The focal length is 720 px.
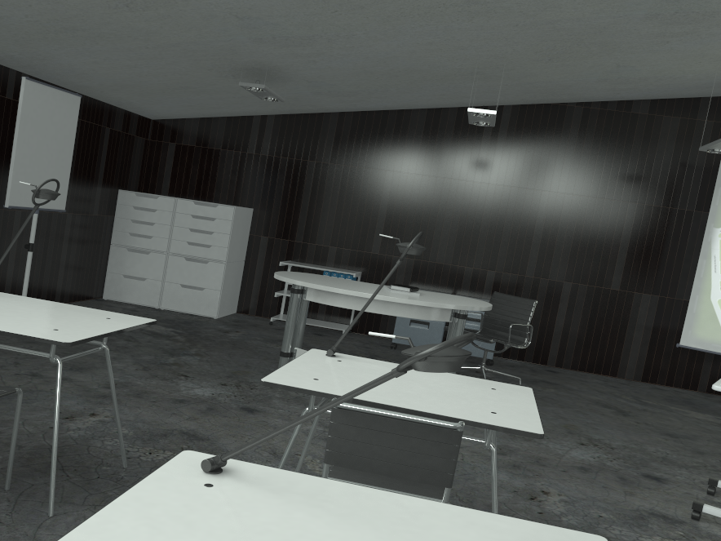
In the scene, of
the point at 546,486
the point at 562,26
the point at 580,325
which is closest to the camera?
the point at 546,486

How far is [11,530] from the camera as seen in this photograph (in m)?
2.45

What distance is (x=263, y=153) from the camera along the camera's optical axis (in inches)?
308

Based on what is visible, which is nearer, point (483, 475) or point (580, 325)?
point (483, 475)

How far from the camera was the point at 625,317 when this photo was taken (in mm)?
7302

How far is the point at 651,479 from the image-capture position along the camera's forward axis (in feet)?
13.5

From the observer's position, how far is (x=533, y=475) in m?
3.88

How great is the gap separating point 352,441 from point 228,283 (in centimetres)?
559

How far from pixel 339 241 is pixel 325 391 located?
547cm

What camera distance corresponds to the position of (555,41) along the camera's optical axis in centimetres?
505

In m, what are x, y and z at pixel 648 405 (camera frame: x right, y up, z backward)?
(2.45, -1.15, -6.22)

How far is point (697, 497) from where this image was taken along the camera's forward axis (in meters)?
3.93

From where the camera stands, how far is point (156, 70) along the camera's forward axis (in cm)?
574

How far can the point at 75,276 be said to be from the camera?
7038 mm

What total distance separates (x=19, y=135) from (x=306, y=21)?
7.71ft

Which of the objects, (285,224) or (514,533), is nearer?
(514,533)

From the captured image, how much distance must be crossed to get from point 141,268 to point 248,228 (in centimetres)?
120

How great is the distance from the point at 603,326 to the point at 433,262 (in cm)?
182

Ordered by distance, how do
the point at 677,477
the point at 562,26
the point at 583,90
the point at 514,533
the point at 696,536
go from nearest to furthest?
the point at 514,533
the point at 696,536
the point at 677,477
the point at 562,26
the point at 583,90

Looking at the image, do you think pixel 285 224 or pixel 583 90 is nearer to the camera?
pixel 583 90

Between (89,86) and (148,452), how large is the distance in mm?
4087

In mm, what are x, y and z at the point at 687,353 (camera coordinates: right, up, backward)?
(3240, -823, -7234)

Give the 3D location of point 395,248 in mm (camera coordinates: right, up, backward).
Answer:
(364, 233, -7640)
